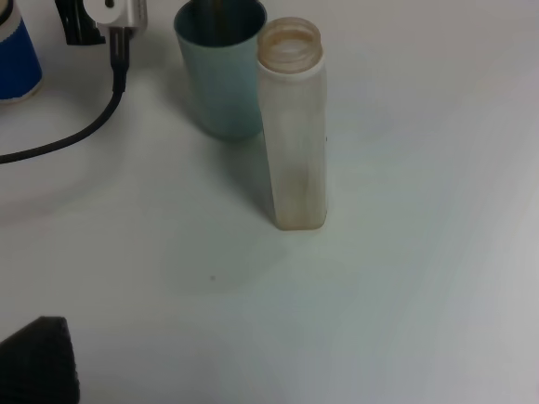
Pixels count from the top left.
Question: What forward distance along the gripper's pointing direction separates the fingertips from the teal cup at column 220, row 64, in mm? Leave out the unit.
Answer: 322

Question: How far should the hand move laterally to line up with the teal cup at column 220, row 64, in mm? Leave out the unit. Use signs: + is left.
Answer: 49

